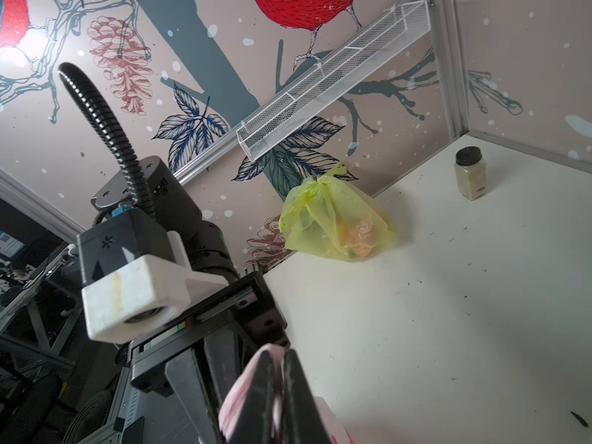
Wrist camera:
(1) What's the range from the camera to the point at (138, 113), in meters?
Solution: It's about 0.536 m away.
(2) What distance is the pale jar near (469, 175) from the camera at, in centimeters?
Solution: It's roughly 54.8 cm from the lens.
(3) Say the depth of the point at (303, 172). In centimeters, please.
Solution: 72.7 cm from the camera.
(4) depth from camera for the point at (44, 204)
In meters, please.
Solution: 0.560 m from the camera.
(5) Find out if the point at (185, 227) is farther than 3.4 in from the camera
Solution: yes
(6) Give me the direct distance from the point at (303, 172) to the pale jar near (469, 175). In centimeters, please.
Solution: ~38.3 cm
